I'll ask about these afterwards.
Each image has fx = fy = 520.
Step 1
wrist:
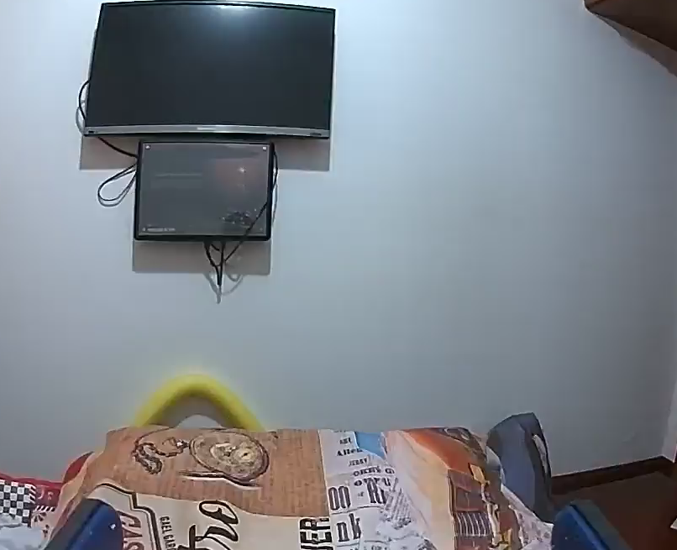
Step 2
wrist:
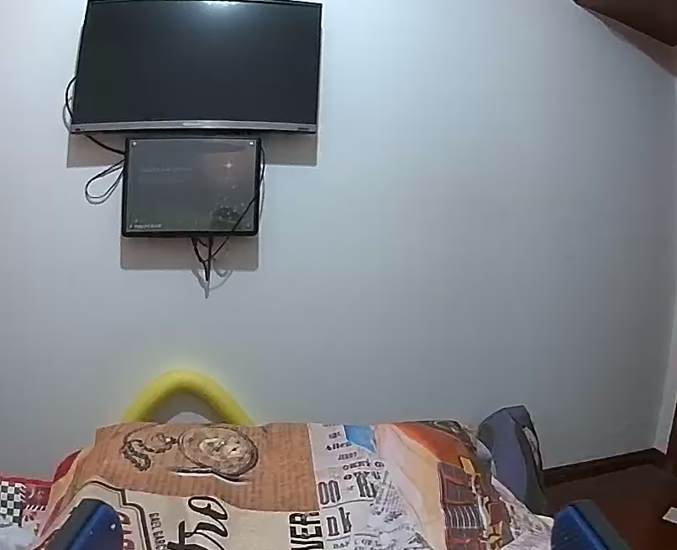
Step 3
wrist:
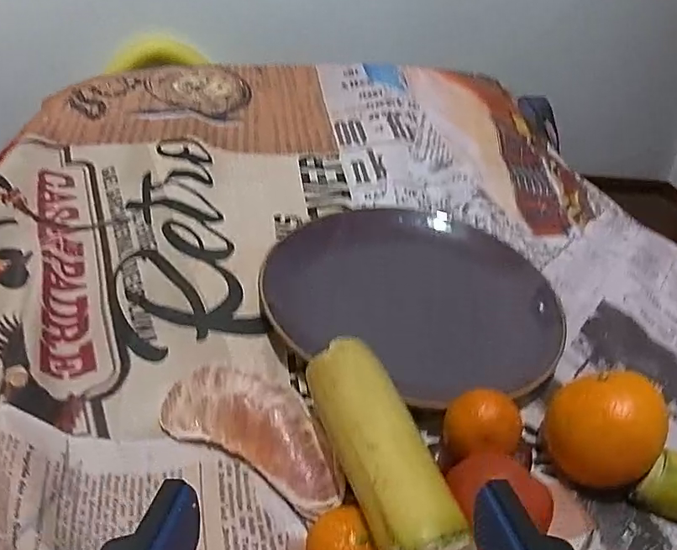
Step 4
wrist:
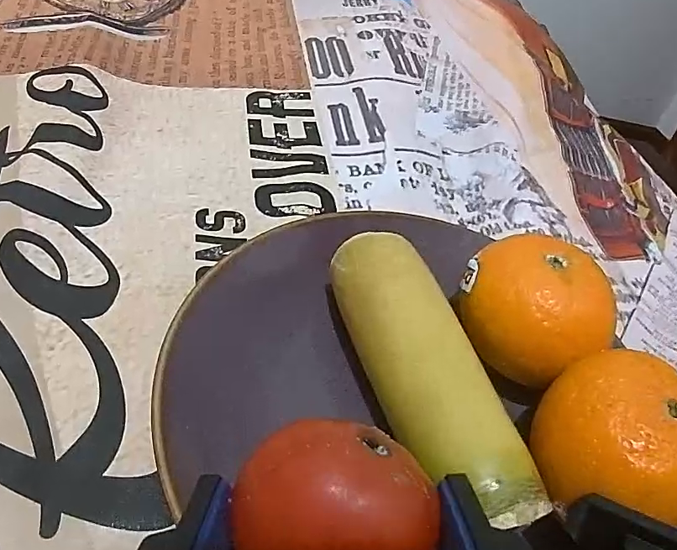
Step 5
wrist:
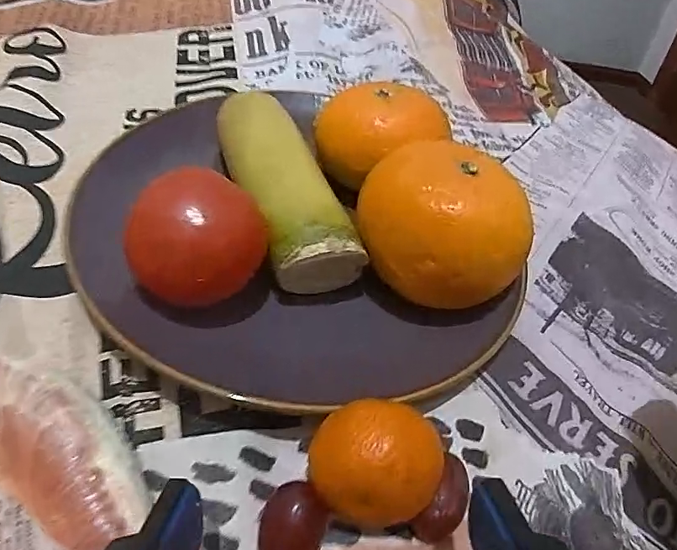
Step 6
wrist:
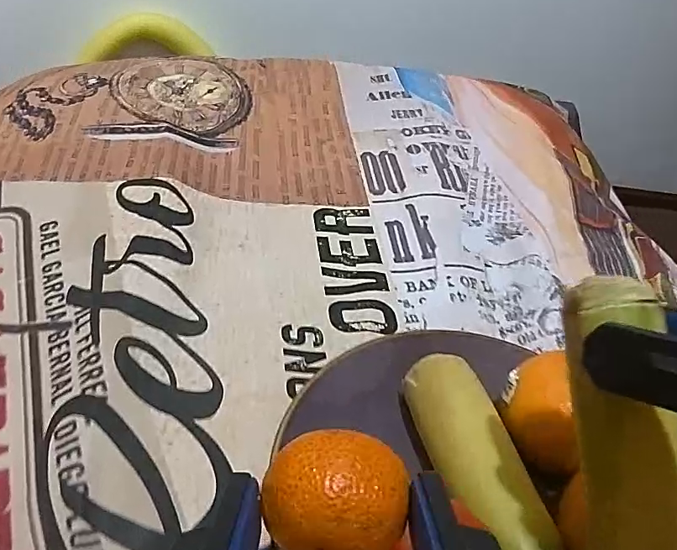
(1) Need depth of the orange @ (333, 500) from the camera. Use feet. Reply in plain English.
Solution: The z-distance from the camera to the orange @ (333, 500) is 0.3 ft.
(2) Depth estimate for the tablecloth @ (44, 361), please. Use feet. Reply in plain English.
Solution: As far as I can tell, the tablecloth @ (44, 361) is 0.8 ft from the camera.
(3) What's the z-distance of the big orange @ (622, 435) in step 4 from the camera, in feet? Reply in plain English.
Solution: The distance between the lens and the big orange @ (622, 435) in step 4 is 0.4 ft.
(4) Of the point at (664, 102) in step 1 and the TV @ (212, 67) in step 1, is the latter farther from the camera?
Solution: Nope.
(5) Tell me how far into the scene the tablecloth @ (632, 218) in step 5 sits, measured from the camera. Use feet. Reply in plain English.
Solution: The tablecloth @ (632, 218) in step 5 sits 0.9 ft from the camera.
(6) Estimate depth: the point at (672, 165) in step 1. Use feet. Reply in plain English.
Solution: The point at (672, 165) in step 1 appears at a camera distance of 6.4 ft.
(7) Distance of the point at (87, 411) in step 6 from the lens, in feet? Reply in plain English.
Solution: Measured from the camera, the point at (87, 411) in step 6 is 0.7 ft away.
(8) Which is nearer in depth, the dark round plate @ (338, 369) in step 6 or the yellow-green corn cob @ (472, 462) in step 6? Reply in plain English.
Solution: Between the dark round plate @ (338, 369) in step 6 and the yellow-green corn cob @ (472, 462) in step 6, the one more in the foreground is the yellow-green corn cob.
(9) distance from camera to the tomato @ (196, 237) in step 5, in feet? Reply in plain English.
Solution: The tomato @ (196, 237) in step 5 is at a depth of 0.5 ft.
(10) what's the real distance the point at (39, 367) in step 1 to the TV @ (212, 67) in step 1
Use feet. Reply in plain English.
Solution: The distance of the point at (39, 367) in step 1 from the TV @ (212, 67) in step 1 is about 3.4 ft.
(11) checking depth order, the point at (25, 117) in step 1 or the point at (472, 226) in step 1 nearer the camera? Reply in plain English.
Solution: Of the point at (472, 226) in step 1 and the point at (25, 117) in step 1, the one nearer the lens is the point at (25, 117) in step 1.
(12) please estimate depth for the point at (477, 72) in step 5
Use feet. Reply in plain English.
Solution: The estimated depth of the point at (477, 72) in step 5 from the camera is 1.2 ft.
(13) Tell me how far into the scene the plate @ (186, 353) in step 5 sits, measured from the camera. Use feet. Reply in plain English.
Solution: Along the camera's viewing axis, the plate @ (186, 353) in step 5 is 0.5 ft out.
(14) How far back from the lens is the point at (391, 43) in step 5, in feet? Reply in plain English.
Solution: The estimated depth of the point at (391, 43) in step 5 from the camera is 1.2 ft.
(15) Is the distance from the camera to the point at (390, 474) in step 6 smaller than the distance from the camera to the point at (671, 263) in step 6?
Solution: Yep.
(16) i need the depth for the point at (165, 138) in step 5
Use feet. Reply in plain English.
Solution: The estimated depth of the point at (165, 138) in step 5 from the camera is 0.8 ft.
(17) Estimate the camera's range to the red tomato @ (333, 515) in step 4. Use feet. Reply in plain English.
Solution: The camera is separated from the red tomato @ (333, 515) in step 4 by 0.3 ft.
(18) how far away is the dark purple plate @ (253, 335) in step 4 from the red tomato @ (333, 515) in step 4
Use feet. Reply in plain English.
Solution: The dark purple plate @ (253, 335) in step 4 lies at a distance from the red tomato @ (333, 515) in step 4 of about 0.3 ft.
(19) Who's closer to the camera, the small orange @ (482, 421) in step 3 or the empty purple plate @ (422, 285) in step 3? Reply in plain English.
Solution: Comparing how far the small orange @ (482, 421) in step 3 and the empty purple plate @ (422, 285) in step 3 are from the camera, the nearer is the small orange.
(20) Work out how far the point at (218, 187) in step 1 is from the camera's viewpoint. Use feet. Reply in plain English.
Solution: Seen from the camera, the point at (218, 187) in step 1 lies at a depth of 4.7 ft.
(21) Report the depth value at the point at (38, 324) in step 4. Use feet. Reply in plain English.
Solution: The depth of the point at (38, 324) in step 4 is 0.6 ft.
